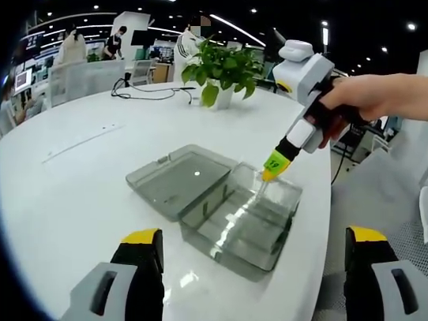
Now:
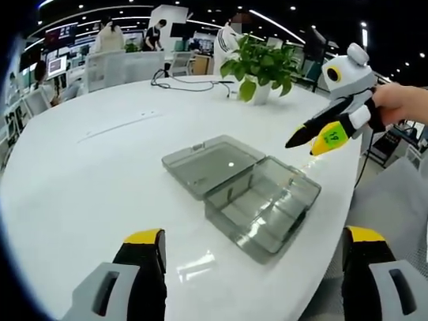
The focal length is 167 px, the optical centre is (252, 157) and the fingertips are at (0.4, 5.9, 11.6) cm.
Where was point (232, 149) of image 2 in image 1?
[200, 159]
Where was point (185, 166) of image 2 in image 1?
[151, 182]
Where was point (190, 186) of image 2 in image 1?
[161, 207]
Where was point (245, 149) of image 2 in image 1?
[213, 157]
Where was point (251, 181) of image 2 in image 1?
[226, 191]
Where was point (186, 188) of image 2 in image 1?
[157, 209]
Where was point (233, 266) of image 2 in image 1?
[222, 287]
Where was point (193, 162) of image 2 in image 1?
[159, 177]
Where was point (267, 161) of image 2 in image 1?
[240, 168]
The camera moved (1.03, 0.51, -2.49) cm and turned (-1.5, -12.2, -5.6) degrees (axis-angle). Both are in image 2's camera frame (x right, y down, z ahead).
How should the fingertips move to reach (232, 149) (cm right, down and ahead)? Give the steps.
Match in image 1: (200, 159)
Lens distortion: small
Corrected for the turn = (200, 159) rotated by (1.5, 12.2, 5.6) degrees = (237, 151)
Disparity in x = 237 − 232 = 5 px, too small to triangulate
Depth by eye ≈ 34.0 cm
Right of the camera = (x − centre x) × depth ÷ focal length = (232 − 252) × 34.0 ÷ 167 = -4.1 cm
Down from the camera = (y − centre y) × depth ÷ focal length = (149 − 157) × 34.0 ÷ 167 = -1.6 cm
Offset = (right, down, depth) − fingertips = (-4.1, -1.6, 34.0) − (0.4, 5.9, 11.6) = (-4.5, -7.5, 22.4) cm
Between the fingers? no
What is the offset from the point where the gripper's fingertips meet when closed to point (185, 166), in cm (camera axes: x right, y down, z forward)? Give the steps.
Match in image 1: (151, 182)
Lens distortion: too large to triangulate
Depth by eye ≈ 26.3 cm
Right of the camera ≈ -11.3 cm
Down from the camera ≈ 1.5 cm
Offset = (right, down, depth) − fingertips = (-11.3, 1.5, 26.3) − (0.4, 5.9, 11.6) = (-11.7, -4.4, 14.7) cm
Between the fingers? no
